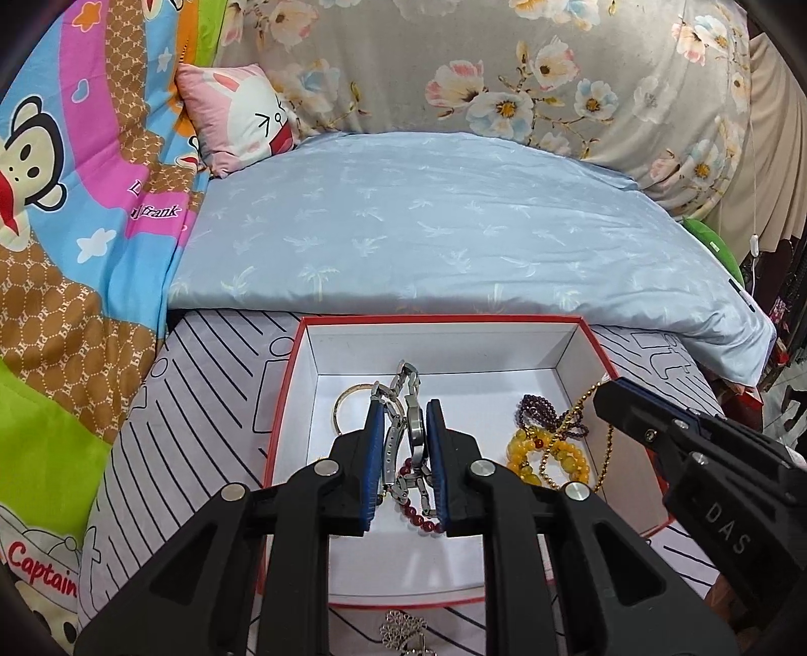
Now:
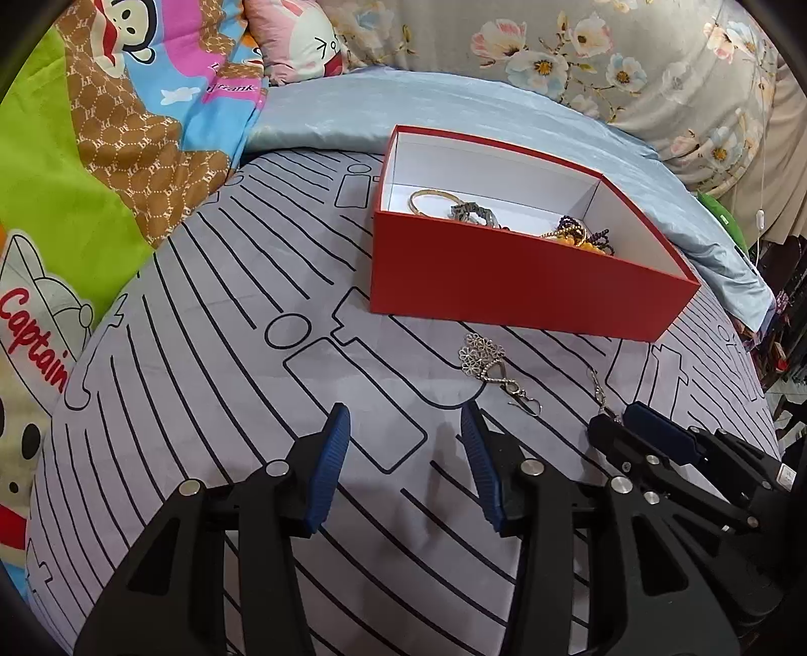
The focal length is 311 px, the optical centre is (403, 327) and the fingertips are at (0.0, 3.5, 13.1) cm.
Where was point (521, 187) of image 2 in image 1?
[473, 352]
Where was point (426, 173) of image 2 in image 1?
[354, 359]
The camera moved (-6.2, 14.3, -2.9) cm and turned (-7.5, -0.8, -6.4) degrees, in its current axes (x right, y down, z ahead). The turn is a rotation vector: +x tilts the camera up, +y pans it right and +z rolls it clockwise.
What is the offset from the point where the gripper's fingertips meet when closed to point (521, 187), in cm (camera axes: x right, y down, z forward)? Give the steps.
Same point in image 1: (473, 352)
Lens distortion: too large to triangulate
Estimated depth ≈ 28.3 cm
Right of the camera ≈ 12.2 cm
Down from the camera ≈ -14.5 cm
Offset = (right, down, depth) − fingertips = (12.2, -14.5, 28.3) − (0.0, 3.5, 13.1) = (12.2, -18.0, 15.2) cm
Would closing now pinch that exact spot? no
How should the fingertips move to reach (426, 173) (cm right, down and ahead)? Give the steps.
Same point in image 1: (354, 359)
Lens distortion: too large to triangulate
Estimated depth ≈ 28.0 cm
Right of the camera ≈ 2.3 cm
Down from the camera ≈ -15.2 cm
Offset = (right, down, depth) − fingertips = (2.3, -15.2, 28.0) − (0.0, 3.5, 13.1) = (2.3, -18.7, 14.9) cm
Would closing now pinch that exact spot? no
